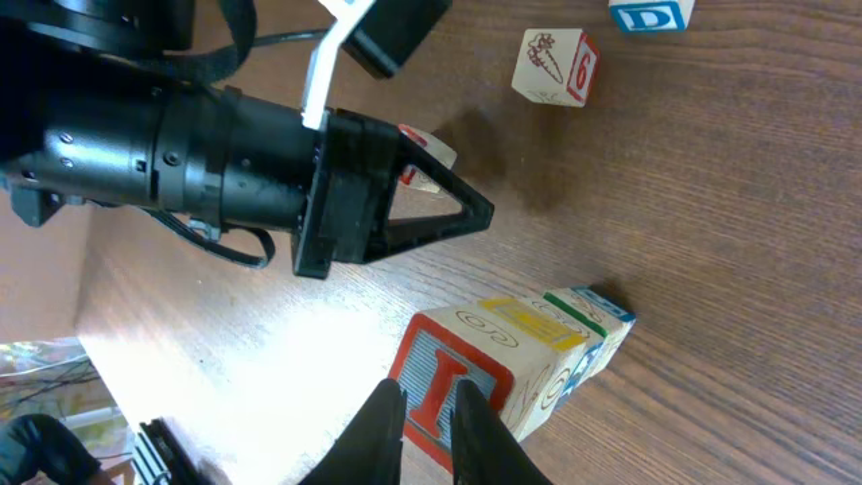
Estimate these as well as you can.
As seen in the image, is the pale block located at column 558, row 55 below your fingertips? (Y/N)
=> N
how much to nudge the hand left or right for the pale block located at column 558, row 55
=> right: 6.3cm
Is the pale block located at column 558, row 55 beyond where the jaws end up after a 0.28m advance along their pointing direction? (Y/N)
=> N
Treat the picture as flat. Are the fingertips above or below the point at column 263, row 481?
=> above
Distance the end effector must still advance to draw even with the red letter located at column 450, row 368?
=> 1.5cm
